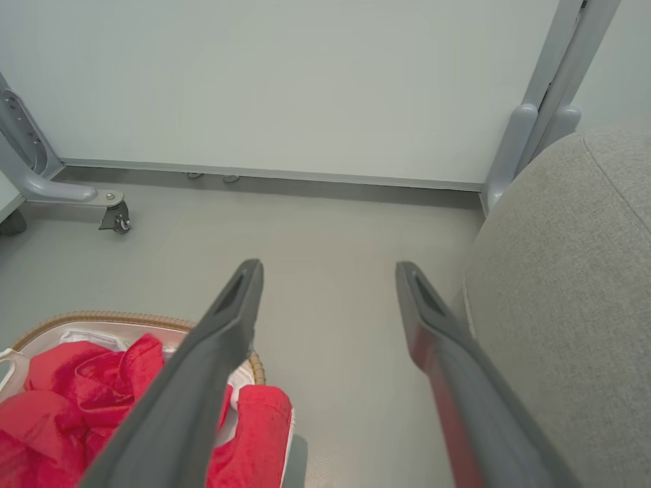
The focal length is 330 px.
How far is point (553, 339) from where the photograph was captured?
24.0 centimetres

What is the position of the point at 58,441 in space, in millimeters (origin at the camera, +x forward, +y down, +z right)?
(275, 173, -233)

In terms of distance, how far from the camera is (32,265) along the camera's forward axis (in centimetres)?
62.1

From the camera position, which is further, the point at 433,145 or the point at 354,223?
the point at 354,223

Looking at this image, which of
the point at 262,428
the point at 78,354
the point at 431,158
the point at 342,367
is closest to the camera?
the point at 262,428

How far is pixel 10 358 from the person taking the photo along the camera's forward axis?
0.340 meters

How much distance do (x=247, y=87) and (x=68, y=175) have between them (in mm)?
556

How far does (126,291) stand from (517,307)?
594 millimetres

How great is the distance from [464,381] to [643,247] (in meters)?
0.222

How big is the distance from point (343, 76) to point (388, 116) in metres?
0.101

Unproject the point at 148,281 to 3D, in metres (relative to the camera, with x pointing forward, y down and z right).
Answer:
(0.591, 0.068, -0.320)

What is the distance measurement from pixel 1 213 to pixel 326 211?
0.632 meters

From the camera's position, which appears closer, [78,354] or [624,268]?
[624,268]

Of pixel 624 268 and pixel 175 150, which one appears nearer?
pixel 624 268

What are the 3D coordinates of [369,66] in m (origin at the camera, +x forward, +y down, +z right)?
(0.518, -0.277, 0.068)

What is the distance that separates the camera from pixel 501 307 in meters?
0.322

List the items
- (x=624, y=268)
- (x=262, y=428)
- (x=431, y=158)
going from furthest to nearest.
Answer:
(x=431, y=158)
(x=262, y=428)
(x=624, y=268)

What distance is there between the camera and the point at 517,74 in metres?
0.500

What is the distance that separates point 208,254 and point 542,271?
1.768 feet

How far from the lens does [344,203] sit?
72.7 cm

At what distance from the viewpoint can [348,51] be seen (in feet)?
1.657

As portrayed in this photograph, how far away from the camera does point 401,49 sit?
1.623ft

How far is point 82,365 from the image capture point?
1.092 feet
